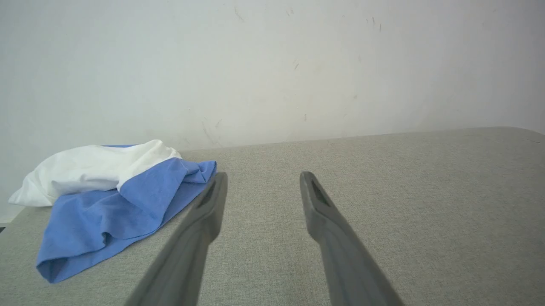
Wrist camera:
[request] How far do you reckon the point at (342, 232) is from the point at (116, 135) (mm)? Answer in JSON.
[reply] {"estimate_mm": 638}
[request] Looking at this photo, what's the depth of the point at (404, 57) (mm)? Answer in JSON.
[reply] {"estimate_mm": 484}
[request] Which is farther out, the point at (212, 18) or the point at (225, 83)? Answer in JSON.
[reply] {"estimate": "point at (225, 83)"}
[request] What depth does the camera see the point at (328, 34) at (mm)? Answer in JSON.
[reply] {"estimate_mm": 445}
[request] Given the point at (342, 232) and the point at (495, 147), return the one closer to the camera. Answer in JSON.
[reply] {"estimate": "point at (342, 232)"}
